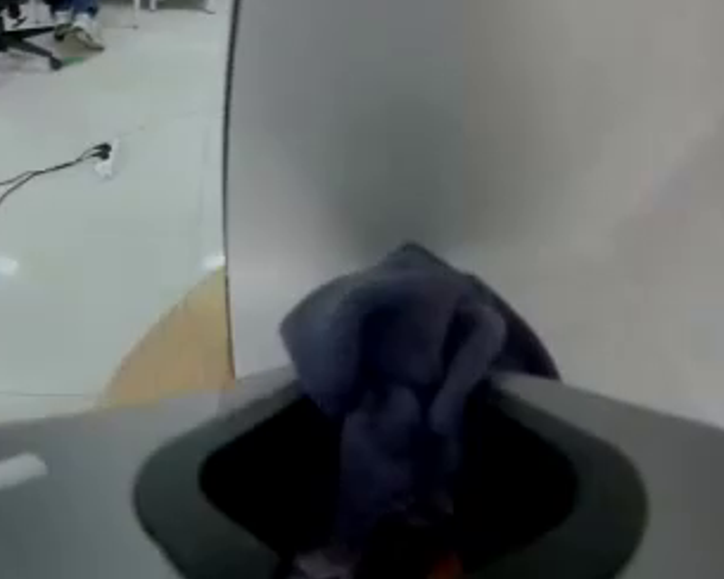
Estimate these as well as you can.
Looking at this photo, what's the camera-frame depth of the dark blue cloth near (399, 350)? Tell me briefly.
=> The depth is 3.6 in.
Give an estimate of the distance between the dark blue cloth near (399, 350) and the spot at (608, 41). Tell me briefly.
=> I'd say 3.9 in.
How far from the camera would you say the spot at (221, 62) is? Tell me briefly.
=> 64.1 in, roughly.
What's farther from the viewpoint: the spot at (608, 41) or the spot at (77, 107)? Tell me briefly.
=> I'd go with the spot at (77, 107).
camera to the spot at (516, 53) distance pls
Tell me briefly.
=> Estimated at 2.7 in.
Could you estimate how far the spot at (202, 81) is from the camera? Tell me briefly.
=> Depth: 59.1 in.
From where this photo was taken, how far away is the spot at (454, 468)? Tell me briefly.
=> Approximately 3.8 in.
